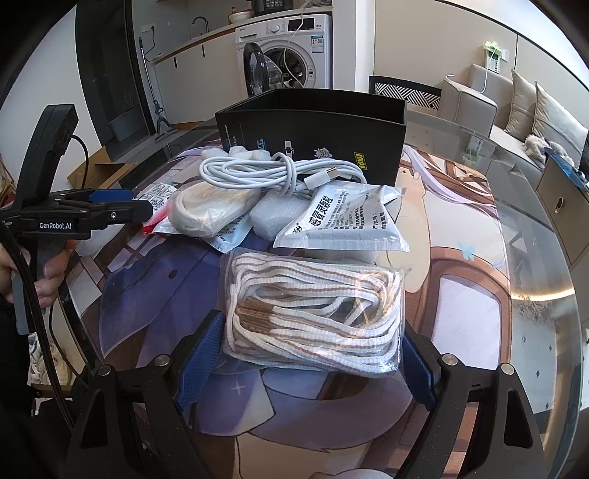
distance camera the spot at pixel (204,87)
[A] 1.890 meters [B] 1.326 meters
[B] 1.326 meters
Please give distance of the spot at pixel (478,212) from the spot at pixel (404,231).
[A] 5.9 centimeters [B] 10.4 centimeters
[B] 10.4 centimeters
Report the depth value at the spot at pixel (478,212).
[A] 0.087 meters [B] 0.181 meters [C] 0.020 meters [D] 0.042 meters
[B] 0.181 meters
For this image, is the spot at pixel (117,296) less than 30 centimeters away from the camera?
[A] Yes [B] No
[A] Yes
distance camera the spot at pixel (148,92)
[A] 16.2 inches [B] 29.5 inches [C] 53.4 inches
[C] 53.4 inches
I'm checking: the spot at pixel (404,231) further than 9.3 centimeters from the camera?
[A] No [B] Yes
[B] Yes
